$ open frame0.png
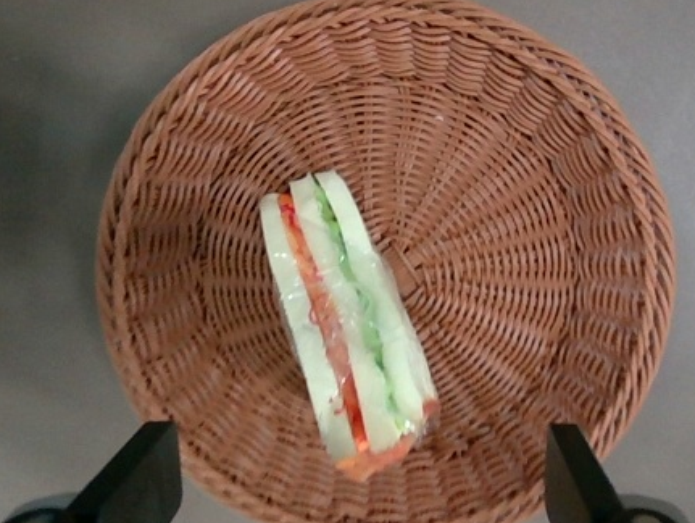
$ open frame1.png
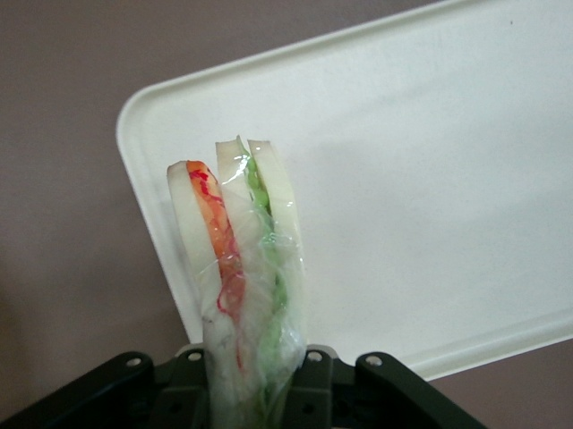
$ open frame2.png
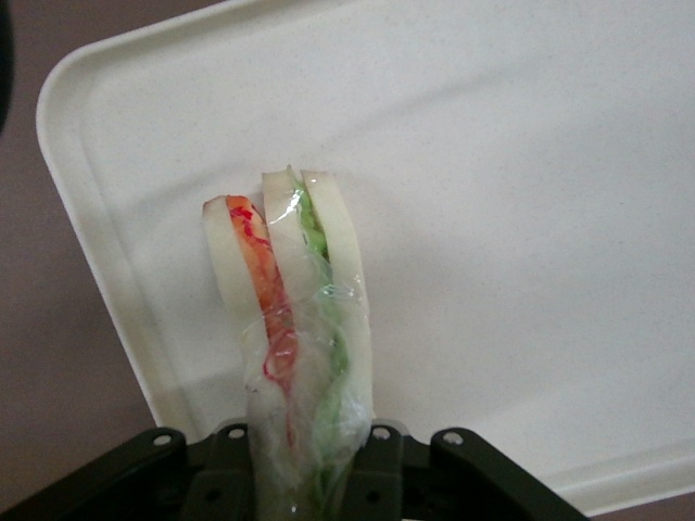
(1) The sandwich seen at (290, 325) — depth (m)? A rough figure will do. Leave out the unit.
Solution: 0.13
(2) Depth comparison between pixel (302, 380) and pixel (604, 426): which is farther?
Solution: pixel (604, 426)
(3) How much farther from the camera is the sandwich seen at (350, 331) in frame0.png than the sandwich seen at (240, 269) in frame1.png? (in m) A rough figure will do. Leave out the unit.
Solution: 0.15
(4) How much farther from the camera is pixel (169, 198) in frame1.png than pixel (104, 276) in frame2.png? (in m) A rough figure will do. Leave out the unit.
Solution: 0.06
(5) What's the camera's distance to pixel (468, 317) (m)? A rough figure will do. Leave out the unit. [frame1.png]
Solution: 0.27
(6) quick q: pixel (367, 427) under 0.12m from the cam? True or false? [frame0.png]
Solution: False
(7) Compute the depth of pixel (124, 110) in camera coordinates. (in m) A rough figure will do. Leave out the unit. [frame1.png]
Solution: 0.23
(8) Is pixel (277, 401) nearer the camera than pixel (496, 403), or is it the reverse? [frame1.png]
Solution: pixel (277, 401)
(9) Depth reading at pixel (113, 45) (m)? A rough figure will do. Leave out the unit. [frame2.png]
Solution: 0.17
